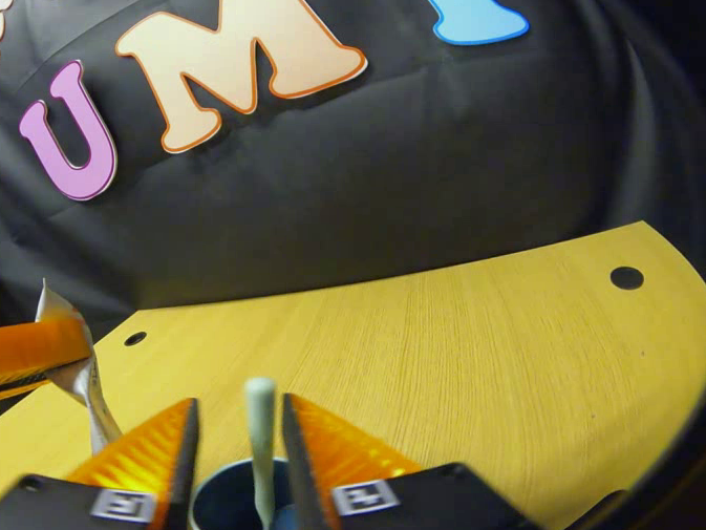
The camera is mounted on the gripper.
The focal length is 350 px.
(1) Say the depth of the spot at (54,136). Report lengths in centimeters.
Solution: about 47.4 cm
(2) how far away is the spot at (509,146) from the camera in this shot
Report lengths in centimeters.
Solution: about 45.4 cm
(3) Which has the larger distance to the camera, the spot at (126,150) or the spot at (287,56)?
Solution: the spot at (126,150)
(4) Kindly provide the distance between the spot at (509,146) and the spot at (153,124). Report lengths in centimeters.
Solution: about 60.6 cm
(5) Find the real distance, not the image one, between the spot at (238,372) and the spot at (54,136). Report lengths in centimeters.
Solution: about 71.0 cm
